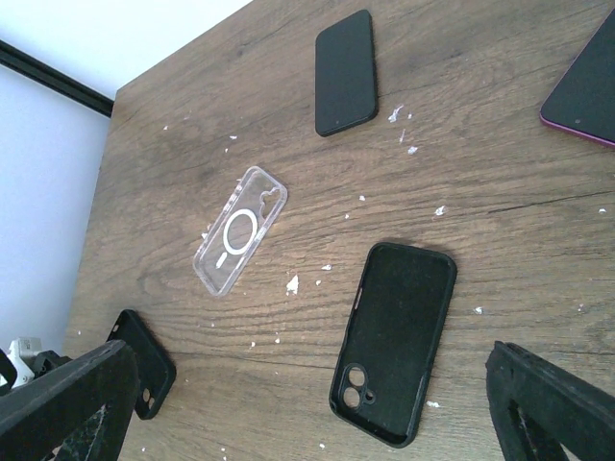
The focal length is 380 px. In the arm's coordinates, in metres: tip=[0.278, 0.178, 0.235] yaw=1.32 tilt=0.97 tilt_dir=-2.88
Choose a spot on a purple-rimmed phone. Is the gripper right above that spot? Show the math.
Purple-rimmed phone: pixel (588, 91)
Spot straight below the gripper: (494, 369)
Offset right in the image ≈ 0.094 m
Offset up in the image ≈ 0.186 m
Image right, in the arm's axes = (cos(yaw), sin(yaw)) = (cos(1.32), sin(1.32)) = (0.248, 0.969)
Image up, in the arm's axes = (-sin(yaw), cos(yaw)) = (-0.969, 0.248)
Move = offset right × image right + offset up × image up = 0.094 × (0.248, 0.969) + 0.186 × (-0.969, 0.248) = (-0.157, 0.137) m
Goal = tip + move = (0.278, 0.178) + (-0.157, 0.137) = (0.121, 0.315) m
Length of the move = √((-0.157)² + 0.137²) = 0.208 m
Lined up (within 0.02 m)? 0.208 ≥ 0.02, so no
